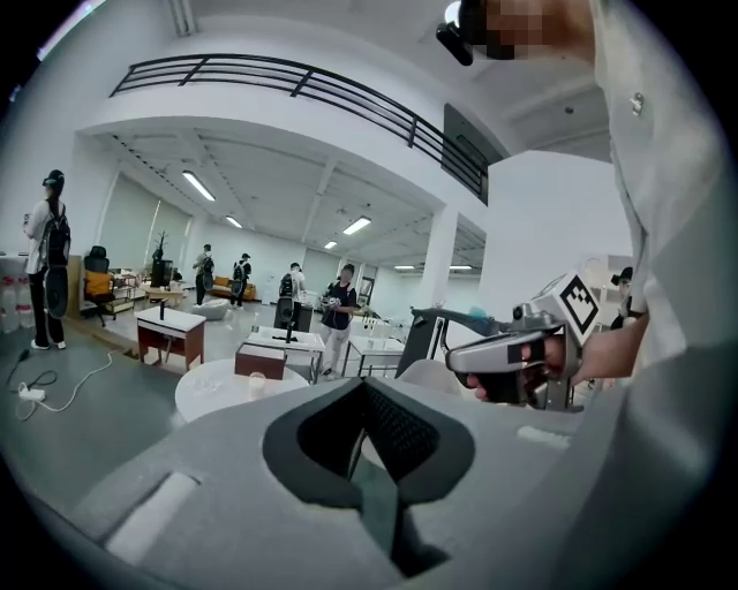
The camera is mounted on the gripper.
(1) How far is the small white container at 255,384 from me, looking through this camera? Report lengths in feet. Answer in a sentence.
Solution: The small white container at 255,384 sits 1.6 ft from the camera.
(2) How far away does the surface at 279,190 sit from the point where this was shot? Report lengths in feet. Answer in a sentence.
Solution: The surface at 279,190 has a depth from the camera of 9.6 ft.
(3) The surface at 234,322 and the surface at 291,242: which of them is farther from the lens? Answer in a sentence.
Solution: Comparing how far the surface at 234,322 and the surface at 291,242 are from the camera, the farther is the surface at 291,242.
(4) If you measured from the camera, would the surface at 311,133 or the surface at 325,251 be closer? Answer in a sentence.
Solution: Looking at the surface at 311,133 and the surface at 325,251, what sits nearer the lens is the surface at 311,133.
